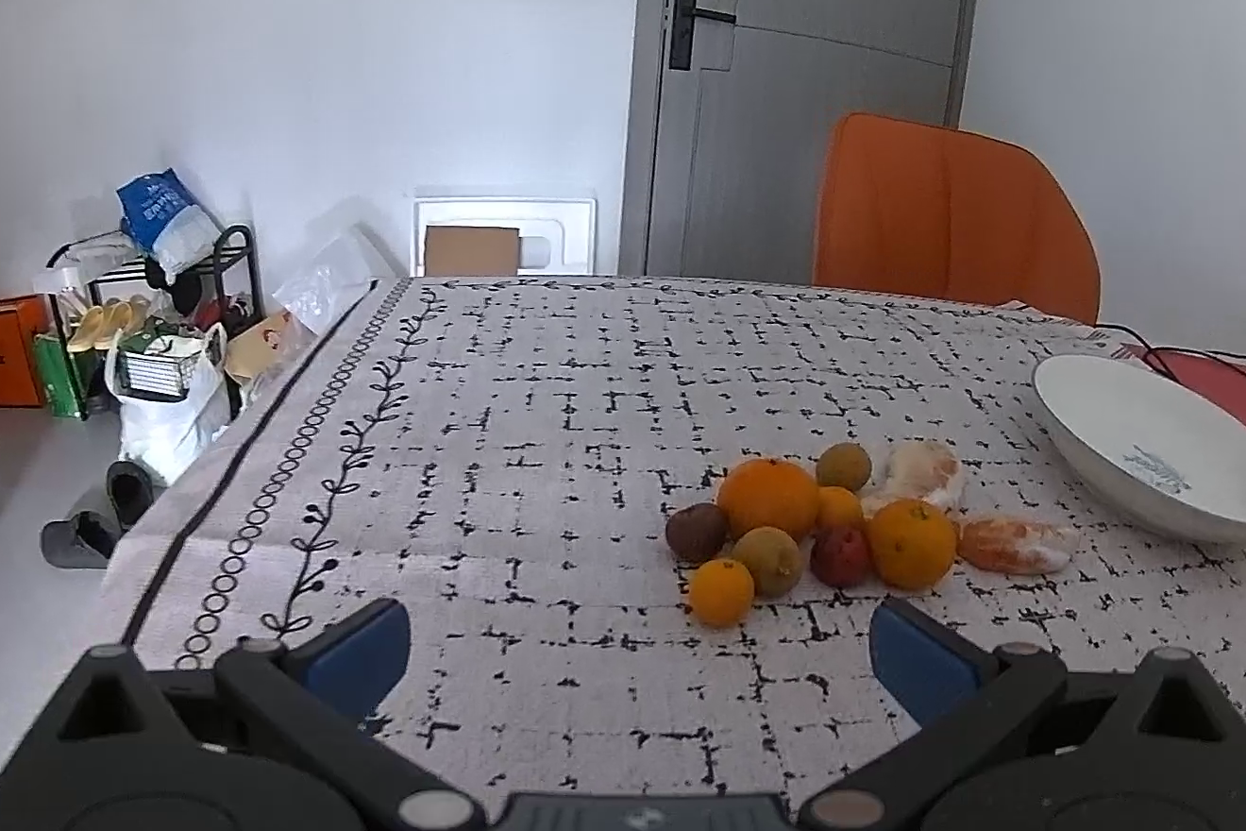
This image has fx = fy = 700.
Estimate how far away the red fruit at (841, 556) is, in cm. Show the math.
Physical size ≈ 2.5 cm
Endpoints: (841, 526), (841, 587)
Size in pixels = 587 - 526 = 61 px
Distance from the camera = focal length · physical size / size in pixels = 700 · 2.5 / 61 = 28.7 cm
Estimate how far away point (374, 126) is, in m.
1.548
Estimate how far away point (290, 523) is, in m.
0.278
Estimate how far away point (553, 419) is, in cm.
37.0
